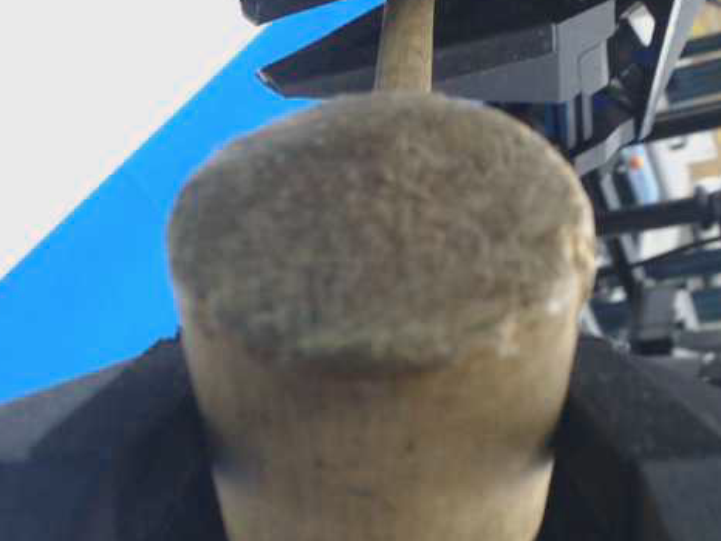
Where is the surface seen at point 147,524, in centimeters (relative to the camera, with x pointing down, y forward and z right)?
(2.8, 10.7, -2.3)

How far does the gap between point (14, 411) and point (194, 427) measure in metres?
0.021

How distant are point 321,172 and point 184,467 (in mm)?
44

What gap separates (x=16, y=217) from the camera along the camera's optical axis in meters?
0.343

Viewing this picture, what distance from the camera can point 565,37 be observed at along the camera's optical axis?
0.252 meters

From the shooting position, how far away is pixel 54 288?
35.6 centimetres

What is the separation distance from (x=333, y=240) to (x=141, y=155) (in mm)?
338

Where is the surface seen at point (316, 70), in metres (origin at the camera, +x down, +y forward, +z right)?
(-0.048, 0.236, -0.011)

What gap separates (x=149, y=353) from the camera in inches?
5.23

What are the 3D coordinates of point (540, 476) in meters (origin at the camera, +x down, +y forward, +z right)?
(0.022, 0.106, 0.019)

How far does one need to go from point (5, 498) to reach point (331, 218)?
40 mm

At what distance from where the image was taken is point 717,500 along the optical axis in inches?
3.46

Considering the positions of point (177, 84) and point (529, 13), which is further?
point (177, 84)

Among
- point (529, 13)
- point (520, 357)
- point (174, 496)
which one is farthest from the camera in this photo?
point (529, 13)

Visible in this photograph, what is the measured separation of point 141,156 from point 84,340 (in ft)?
0.280

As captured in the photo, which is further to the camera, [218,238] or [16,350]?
[16,350]

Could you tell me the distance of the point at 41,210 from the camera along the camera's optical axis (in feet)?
1.160

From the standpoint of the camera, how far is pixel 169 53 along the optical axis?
16.92 inches

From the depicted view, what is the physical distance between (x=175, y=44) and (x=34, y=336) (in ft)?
0.507

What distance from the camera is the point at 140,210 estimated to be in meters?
0.402

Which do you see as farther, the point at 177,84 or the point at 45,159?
the point at 177,84

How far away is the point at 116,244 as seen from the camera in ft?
1.269

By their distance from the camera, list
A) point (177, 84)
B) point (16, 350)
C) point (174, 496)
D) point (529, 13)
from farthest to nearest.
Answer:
point (177, 84) > point (16, 350) > point (529, 13) > point (174, 496)
